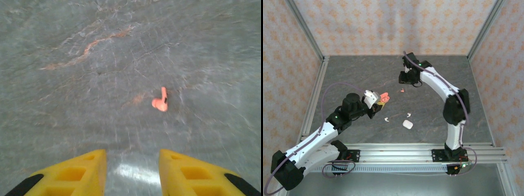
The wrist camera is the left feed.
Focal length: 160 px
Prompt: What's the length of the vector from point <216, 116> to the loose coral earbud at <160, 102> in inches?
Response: 3.0 inches

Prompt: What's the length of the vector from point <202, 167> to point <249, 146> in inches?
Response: 7.0 inches

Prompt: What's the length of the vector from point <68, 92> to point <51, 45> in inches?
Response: 3.4 inches

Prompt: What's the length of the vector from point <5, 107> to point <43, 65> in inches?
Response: 4.9 inches

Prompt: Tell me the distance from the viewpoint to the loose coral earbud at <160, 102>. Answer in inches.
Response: 8.5 inches

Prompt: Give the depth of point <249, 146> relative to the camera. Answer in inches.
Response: 7.8 inches

